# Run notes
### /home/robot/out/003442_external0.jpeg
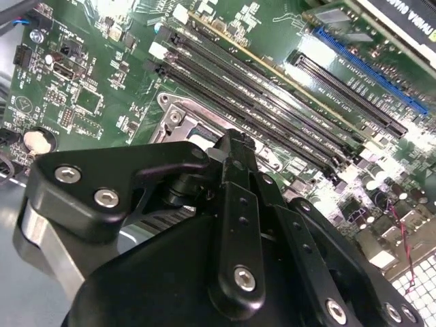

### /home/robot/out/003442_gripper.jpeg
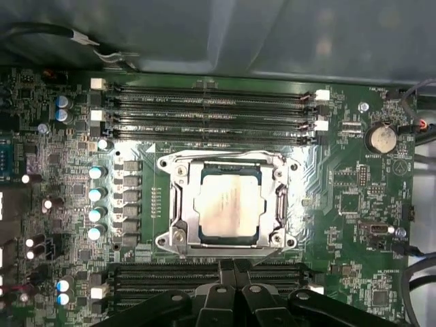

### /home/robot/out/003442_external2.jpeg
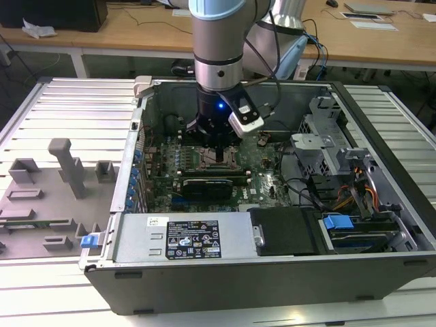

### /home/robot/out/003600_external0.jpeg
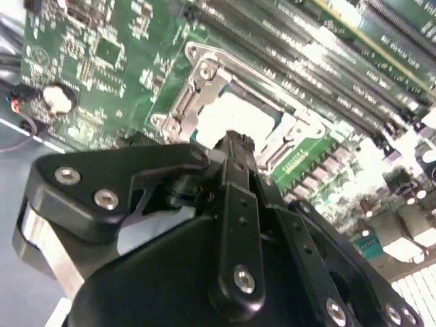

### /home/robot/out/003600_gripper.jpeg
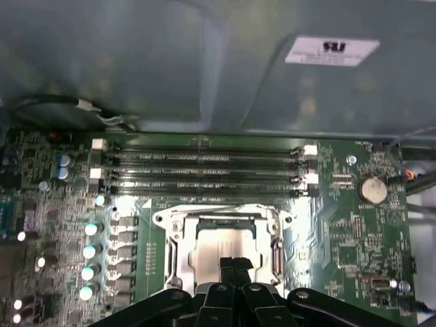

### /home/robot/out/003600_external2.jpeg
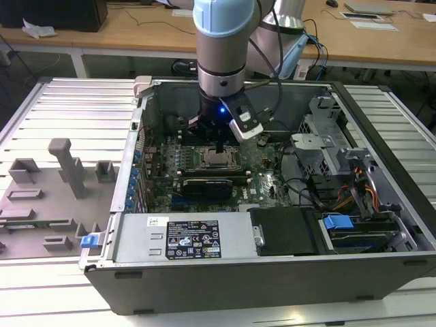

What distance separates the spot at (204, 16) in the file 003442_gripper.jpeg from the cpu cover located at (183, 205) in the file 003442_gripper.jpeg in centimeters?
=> 11.8
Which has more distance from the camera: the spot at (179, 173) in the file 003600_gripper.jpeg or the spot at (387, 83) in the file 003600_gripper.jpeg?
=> spot at (179, 173) in the file 003600_gripper.jpeg
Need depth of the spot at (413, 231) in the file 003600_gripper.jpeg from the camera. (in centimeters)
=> 22.1
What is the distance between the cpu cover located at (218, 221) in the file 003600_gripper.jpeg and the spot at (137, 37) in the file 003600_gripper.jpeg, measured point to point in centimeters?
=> 13.0
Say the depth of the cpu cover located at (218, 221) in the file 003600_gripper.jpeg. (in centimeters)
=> 19.2
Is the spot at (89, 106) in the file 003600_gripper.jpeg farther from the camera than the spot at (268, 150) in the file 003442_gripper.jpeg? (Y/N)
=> N.
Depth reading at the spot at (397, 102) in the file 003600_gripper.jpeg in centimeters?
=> 14.6
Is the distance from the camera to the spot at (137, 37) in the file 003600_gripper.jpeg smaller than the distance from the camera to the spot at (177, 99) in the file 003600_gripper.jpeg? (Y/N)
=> Y.
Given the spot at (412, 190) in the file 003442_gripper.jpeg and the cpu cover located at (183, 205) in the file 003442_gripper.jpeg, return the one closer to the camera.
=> cpu cover located at (183, 205) in the file 003442_gripper.jpeg
